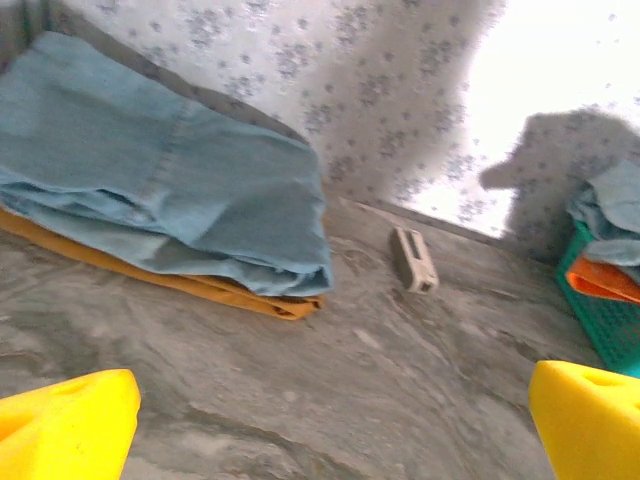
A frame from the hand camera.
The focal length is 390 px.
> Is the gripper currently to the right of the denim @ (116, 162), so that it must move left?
Yes.
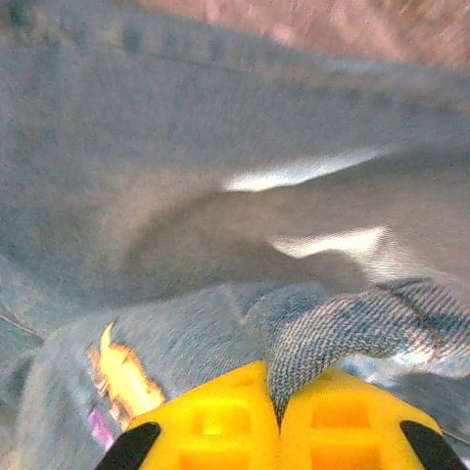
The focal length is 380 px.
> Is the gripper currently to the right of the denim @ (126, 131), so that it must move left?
Yes.
